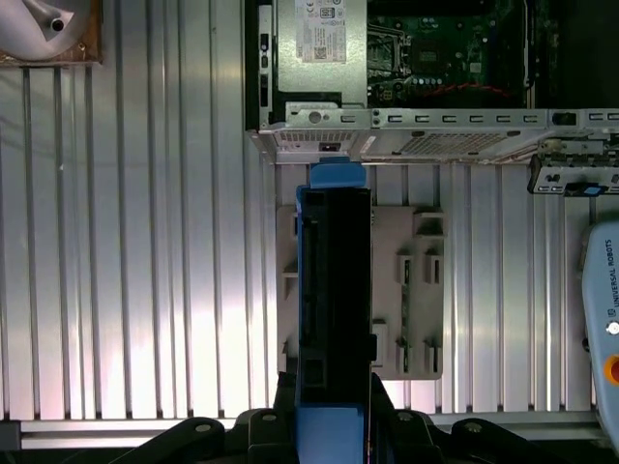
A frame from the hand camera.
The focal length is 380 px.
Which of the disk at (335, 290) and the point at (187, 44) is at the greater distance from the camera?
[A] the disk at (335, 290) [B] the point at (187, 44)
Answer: [B] the point at (187, 44)
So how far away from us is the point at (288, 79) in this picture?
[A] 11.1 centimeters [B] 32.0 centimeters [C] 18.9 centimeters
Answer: [B] 32.0 centimeters
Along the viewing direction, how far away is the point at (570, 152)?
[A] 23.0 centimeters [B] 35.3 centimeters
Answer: [B] 35.3 centimeters
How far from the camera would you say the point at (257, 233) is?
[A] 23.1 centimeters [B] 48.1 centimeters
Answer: [B] 48.1 centimeters
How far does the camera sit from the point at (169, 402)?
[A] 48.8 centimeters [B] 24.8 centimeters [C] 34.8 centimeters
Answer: [A] 48.8 centimeters
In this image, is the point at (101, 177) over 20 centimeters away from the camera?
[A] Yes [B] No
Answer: [A] Yes
